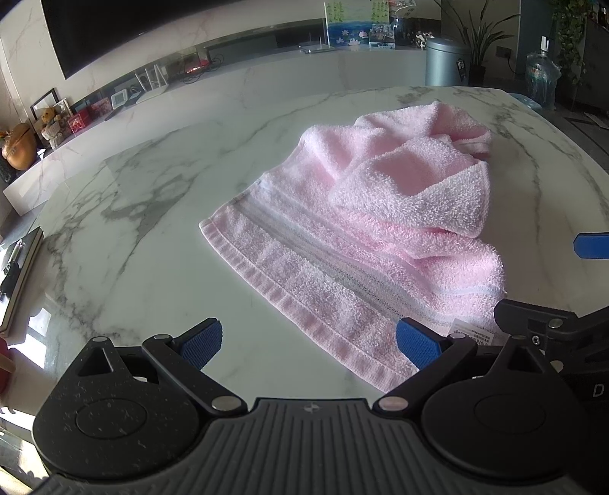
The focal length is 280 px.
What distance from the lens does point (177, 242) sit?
0.277 metres

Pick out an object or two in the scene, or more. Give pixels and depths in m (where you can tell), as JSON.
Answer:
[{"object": "pink towel", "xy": [365, 229]}, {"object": "white marble table", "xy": [152, 213], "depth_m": 0.317}, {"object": "white label", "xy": [470, 333]}]

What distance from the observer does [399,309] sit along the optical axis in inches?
7.83

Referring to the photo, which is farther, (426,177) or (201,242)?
(201,242)

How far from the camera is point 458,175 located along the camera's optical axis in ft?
0.508

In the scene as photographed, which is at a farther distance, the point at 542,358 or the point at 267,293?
the point at 267,293

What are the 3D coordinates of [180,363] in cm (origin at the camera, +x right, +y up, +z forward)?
(-4.0, -3.4, 7.6)

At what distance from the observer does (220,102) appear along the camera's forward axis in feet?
4.163

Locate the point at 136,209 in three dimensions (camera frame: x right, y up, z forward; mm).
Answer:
(-235, 58, 331)

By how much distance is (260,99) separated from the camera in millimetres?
1301

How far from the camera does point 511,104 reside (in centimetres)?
43.3

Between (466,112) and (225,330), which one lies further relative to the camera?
(466,112)

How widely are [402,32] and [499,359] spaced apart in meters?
1.761

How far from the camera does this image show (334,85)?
51.09 inches

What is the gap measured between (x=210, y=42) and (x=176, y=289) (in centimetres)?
159.8

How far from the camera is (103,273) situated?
264 mm

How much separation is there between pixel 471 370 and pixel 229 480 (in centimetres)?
8.2

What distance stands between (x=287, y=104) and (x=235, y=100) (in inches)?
39.80
